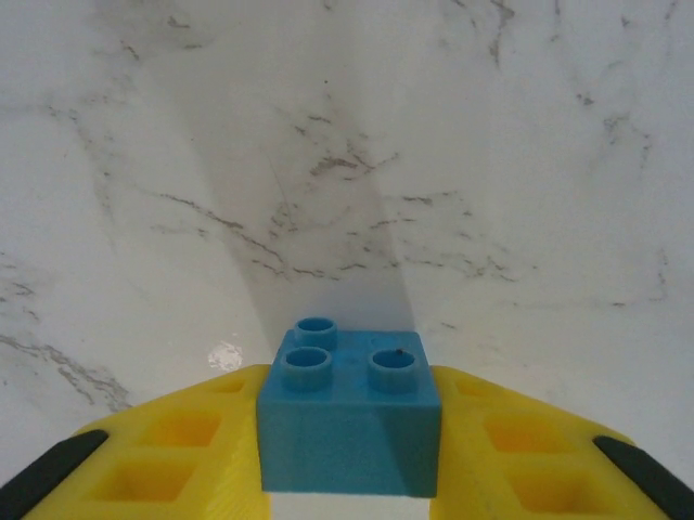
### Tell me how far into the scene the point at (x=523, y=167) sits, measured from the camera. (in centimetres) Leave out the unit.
9.3

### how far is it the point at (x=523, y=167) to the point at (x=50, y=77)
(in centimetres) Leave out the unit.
10.7

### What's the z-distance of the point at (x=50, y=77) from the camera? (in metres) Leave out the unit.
0.094

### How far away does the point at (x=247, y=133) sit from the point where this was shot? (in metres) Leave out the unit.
0.094

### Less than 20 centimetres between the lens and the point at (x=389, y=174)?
yes

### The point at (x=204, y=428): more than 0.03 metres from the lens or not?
yes

